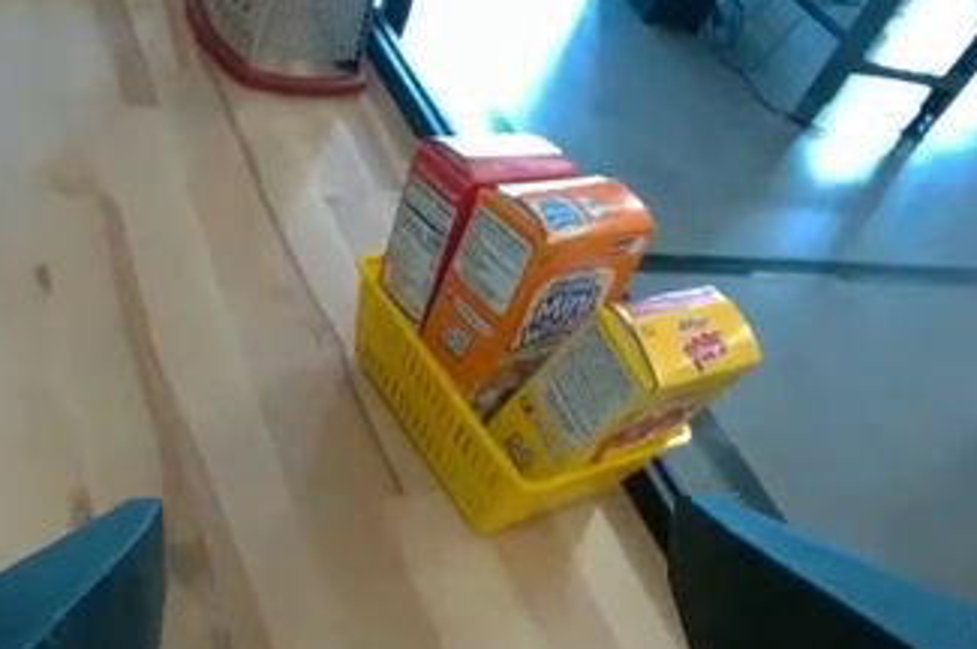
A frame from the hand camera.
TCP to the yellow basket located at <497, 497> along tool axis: 29.6 cm
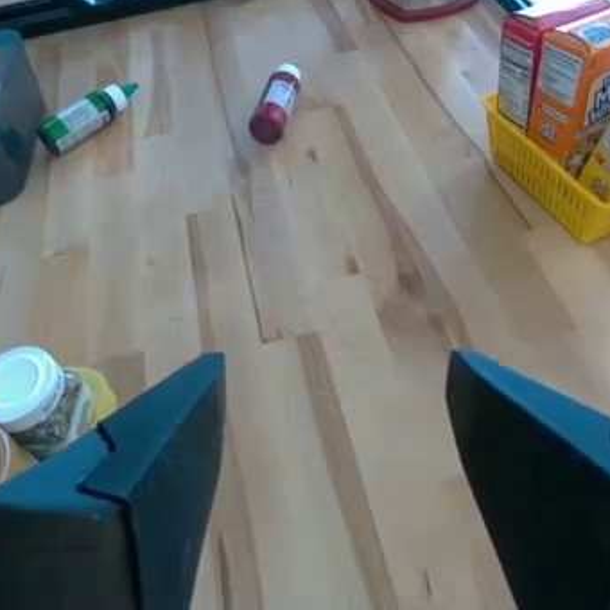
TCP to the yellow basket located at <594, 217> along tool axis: 31.7 cm
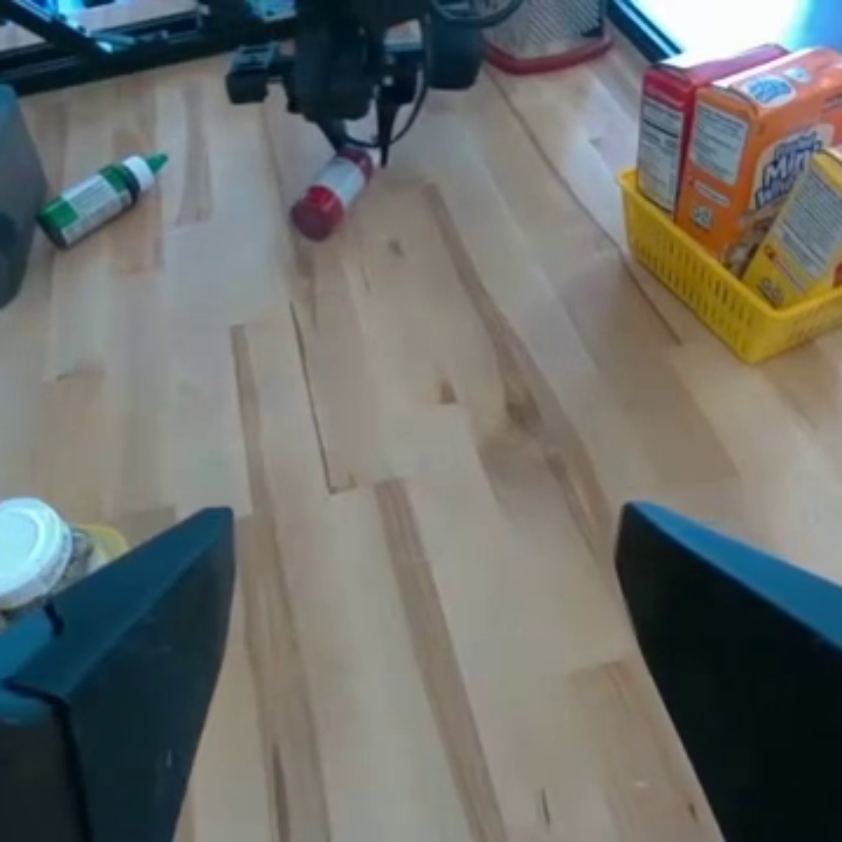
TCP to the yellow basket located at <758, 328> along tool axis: 32.0 cm
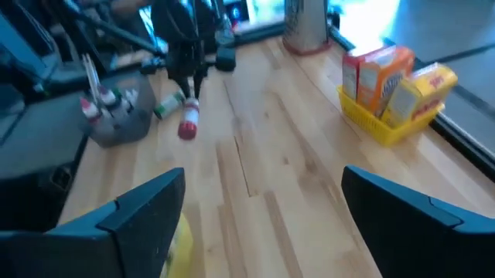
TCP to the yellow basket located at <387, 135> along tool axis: 30.3 cm
